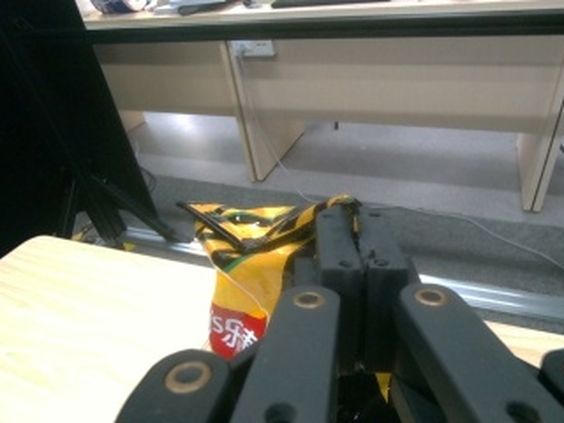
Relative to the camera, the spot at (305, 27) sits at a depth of 0.87 meters.
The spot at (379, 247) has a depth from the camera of 0.09 meters.
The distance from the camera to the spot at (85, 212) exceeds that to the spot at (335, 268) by 1.47 meters.
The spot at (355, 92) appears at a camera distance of 1.41 meters.
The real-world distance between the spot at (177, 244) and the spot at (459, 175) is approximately 1.24 meters.
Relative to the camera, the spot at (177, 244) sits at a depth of 1.52 meters.
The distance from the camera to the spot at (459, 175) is 1.66 meters.
